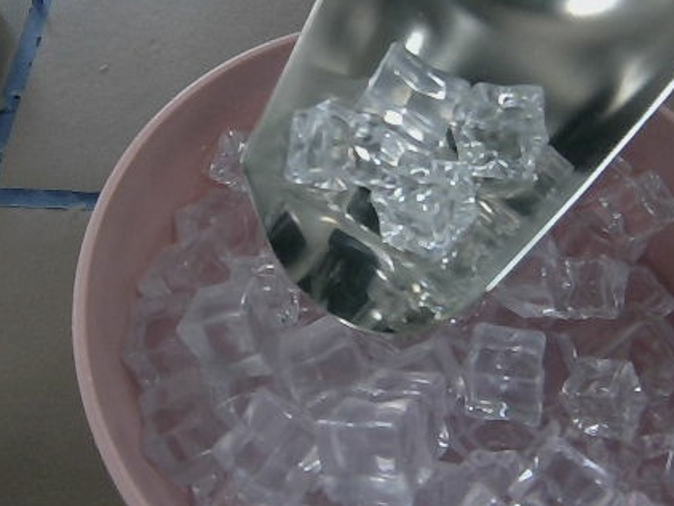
Input: What distance is point [47, 35] from the camera at, in m? Roughly is fine. Format: JSON
Output: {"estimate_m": 0.37}
Input: How far is point [518, 79] from where the picture was taken, in m? Roughly is fine. Format: JSON
Output: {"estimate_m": 0.20}
Input: What distance is point [63, 125] from the camera at, in m? Roughly is fine. Format: JSON
Output: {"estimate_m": 0.35}
